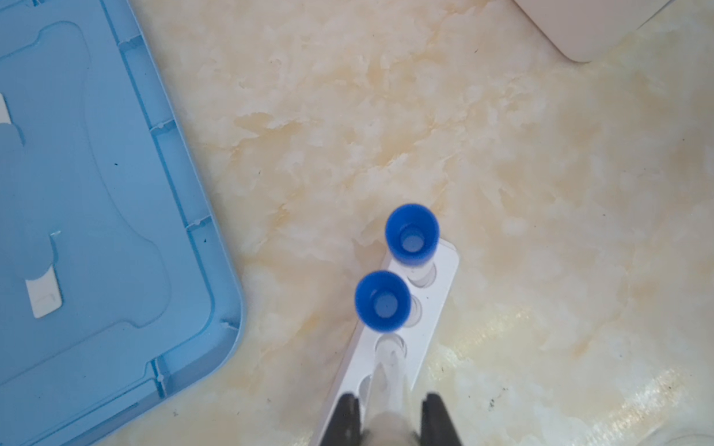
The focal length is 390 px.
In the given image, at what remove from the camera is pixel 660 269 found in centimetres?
25.5

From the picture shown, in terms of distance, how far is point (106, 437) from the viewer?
25.9 cm

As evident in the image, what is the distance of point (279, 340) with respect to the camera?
271mm

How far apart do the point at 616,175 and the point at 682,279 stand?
0.259ft

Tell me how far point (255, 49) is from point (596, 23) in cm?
24.8

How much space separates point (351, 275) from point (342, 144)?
91 mm

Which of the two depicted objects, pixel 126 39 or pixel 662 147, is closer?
pixel 662 147

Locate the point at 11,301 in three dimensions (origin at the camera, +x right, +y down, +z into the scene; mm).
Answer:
(-231, 48, 284)

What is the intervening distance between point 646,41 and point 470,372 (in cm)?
27.5

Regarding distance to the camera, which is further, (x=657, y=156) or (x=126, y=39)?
(x=126, y=39)

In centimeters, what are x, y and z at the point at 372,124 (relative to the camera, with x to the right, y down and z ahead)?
(1.3, -7.1, 28.9)

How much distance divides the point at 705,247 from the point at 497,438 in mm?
191

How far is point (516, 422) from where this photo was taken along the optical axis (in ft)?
0.820

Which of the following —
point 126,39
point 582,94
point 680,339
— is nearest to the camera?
point 680,339

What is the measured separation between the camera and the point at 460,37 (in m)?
0.294

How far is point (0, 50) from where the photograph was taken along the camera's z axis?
0.317 m

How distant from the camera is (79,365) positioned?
0.273 m

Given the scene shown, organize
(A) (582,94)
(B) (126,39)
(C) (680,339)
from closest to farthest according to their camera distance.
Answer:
(C) (680,339) → (A) (582,94) → (B) (126,39)

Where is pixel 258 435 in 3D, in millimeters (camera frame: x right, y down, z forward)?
(-61, 126, 263)

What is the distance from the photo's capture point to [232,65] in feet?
1.004

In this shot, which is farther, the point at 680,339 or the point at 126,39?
the point at 126,39

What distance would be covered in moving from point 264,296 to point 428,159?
0.482 feet

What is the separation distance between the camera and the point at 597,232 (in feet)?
0.861
